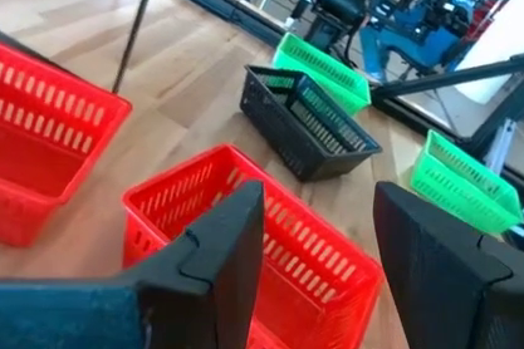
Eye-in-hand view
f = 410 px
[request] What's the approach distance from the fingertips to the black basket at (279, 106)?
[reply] about 0.333 m
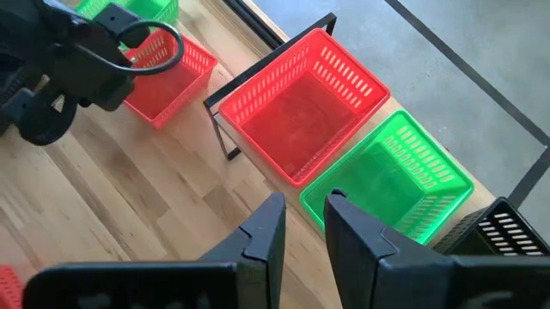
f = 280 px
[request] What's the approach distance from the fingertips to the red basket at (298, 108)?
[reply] about 0.252 m
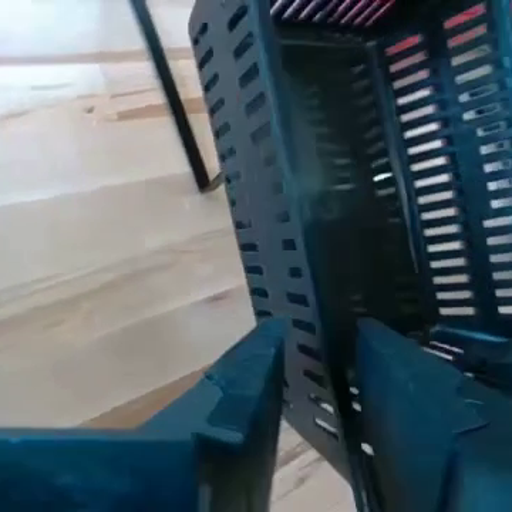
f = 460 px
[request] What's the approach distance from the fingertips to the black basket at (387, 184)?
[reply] about 0.121 m
